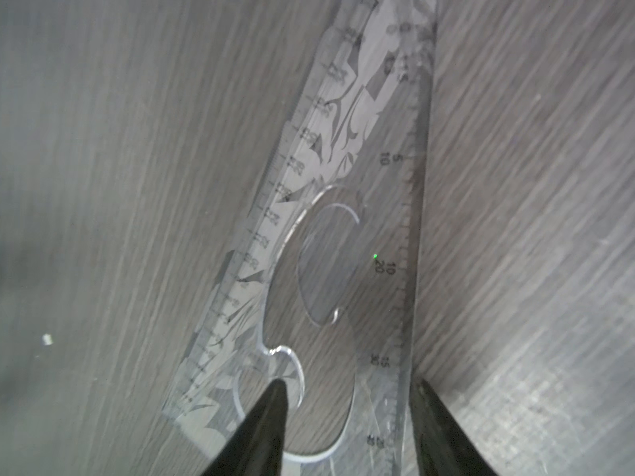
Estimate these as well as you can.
[request] Per the end effector's camera, does it need to go up or down to point at the tiny green glint @ [375, 256]?
[reply] Up
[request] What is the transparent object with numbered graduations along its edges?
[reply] A drafting ruler or set square
[request] How does the arm need to move the fingertips, in the gripper frame, to reach the curvy cut-out @ [331, 268]? (Unit: millimetres)
[reply] Left: 11 millimetres, up: 33 millimetres, forward: 24 millimetres
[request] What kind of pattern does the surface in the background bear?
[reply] Fine, streaky parallel lines
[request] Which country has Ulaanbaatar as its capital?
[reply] Mongolia
[request] Tell me whether the jaws would still fall short of the tiny green glint @ [375, 256] once pushed 9.8 millimetres along their axis.
[reply] Yes
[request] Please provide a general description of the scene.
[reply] A transparent, flat measuring tool with curved cut-outs and numbered scales lies on a grey, streaked surface. Two dark, blurred gripper fingertips are visible at the bottom edge of the view. A few small points of light appear in the scene.
